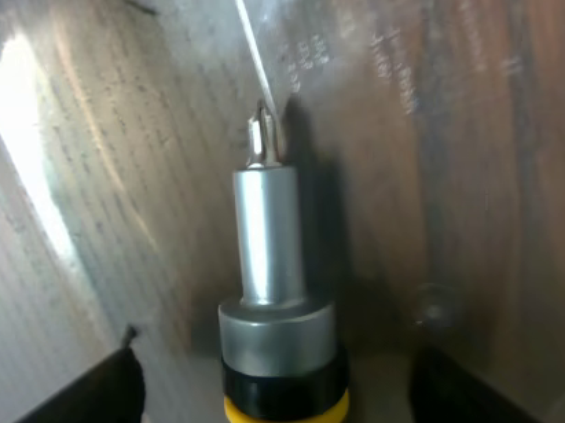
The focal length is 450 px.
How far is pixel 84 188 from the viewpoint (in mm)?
101

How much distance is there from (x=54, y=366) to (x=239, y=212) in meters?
0.076

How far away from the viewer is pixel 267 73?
0.288 ft

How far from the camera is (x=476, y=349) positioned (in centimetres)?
9.6

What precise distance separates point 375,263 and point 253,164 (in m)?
0.033

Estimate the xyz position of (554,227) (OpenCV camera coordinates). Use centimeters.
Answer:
(5.3, 0.3, 8.7)

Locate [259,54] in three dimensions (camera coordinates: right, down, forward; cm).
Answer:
(-0.5, -3.0, 8.7)

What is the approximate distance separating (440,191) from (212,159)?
0.154 feet

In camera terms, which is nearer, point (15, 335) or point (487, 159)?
point (487, 159)

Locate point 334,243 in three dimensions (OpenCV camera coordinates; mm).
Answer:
(11, 7, 95)

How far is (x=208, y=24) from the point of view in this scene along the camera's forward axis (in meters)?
0.087

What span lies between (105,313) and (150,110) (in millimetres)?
52

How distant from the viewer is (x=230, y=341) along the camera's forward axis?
8.0 centimetres

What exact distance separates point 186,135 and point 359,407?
7.4 cm

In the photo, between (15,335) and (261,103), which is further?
(15,335)

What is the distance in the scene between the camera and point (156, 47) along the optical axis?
90 mm

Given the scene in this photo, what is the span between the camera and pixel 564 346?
0.305 feet

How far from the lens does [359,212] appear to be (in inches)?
3.63

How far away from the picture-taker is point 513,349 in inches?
3.73

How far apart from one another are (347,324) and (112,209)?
59 millimetres
